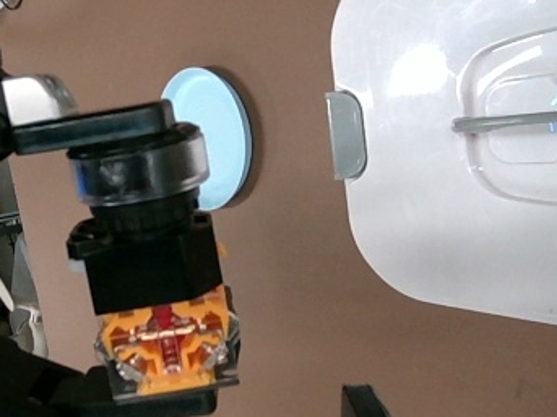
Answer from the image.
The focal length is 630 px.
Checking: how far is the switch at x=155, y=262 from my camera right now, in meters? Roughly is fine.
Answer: roughly 0.15 meters
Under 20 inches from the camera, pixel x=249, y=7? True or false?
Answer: false
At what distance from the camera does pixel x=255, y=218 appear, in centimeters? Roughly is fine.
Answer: roughly 78 centimeters
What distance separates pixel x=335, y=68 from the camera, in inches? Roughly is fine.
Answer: roughly 18 inches
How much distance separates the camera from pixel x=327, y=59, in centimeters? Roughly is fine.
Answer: roughly 65 centimeters
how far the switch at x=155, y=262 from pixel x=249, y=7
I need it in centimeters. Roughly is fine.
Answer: roughly 61 centimeters
